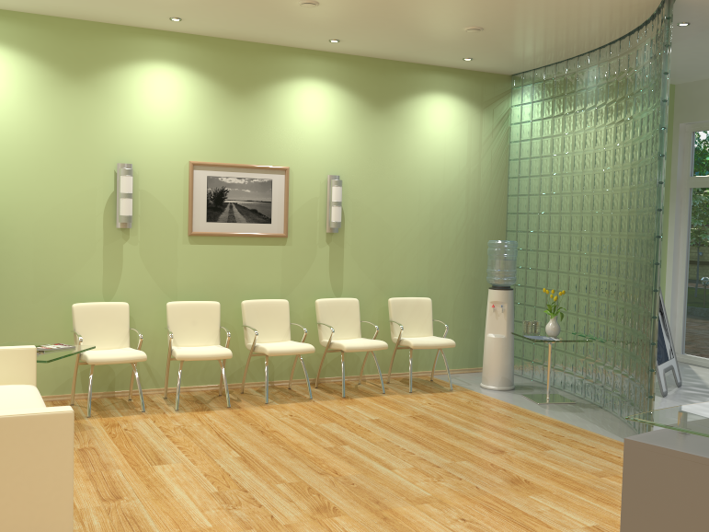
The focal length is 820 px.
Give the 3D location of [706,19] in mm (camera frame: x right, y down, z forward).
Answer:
(2833, -1979, 6546)

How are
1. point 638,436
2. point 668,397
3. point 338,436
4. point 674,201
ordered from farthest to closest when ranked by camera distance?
point 674,201 > point 668,397 > point 338,436 > point 638,436

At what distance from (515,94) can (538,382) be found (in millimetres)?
3192

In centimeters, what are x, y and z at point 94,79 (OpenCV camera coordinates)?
(-230, -165, 723)

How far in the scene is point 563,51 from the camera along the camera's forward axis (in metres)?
7.85

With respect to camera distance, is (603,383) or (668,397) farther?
(668,397)

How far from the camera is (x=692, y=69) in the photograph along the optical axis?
9301mm

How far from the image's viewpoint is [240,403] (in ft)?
24.0

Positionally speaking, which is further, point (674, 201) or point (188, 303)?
point (674, 201)

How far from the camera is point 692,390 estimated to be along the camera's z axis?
8463mm

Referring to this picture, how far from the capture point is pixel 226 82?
7746 mm

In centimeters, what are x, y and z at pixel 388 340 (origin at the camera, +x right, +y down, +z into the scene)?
(36, 79, 868)

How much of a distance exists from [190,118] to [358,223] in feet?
6.56

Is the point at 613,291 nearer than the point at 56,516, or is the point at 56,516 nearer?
the point at 56,516

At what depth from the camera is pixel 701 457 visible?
2045mm

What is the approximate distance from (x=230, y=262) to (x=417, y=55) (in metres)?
2.81

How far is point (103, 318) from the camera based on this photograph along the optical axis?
720cm

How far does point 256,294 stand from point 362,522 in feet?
12.6

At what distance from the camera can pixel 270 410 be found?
23.3ft

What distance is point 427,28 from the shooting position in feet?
23.3

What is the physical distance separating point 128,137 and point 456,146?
11.5 feet

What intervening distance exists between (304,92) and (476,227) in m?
2.47

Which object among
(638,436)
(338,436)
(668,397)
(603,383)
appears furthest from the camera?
(668,397)
